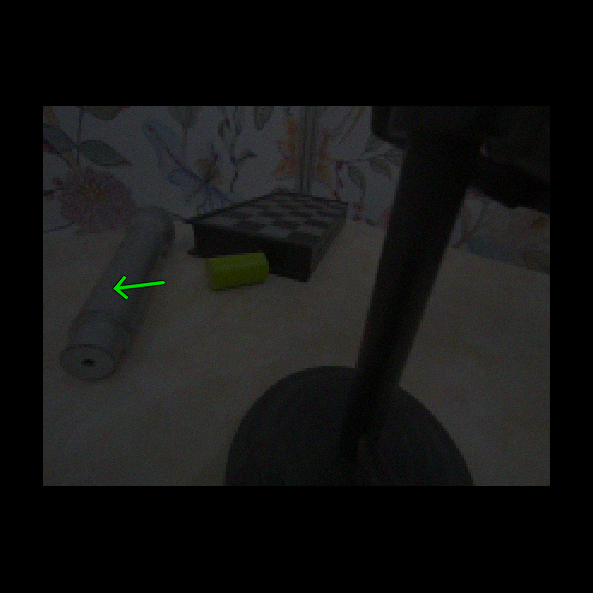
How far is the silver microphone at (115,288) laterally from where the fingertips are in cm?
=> The lateral move that lines the hand up with the silver microphone at (115,288) is 14.0 cm to the left.
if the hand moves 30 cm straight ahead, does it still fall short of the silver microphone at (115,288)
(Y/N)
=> N
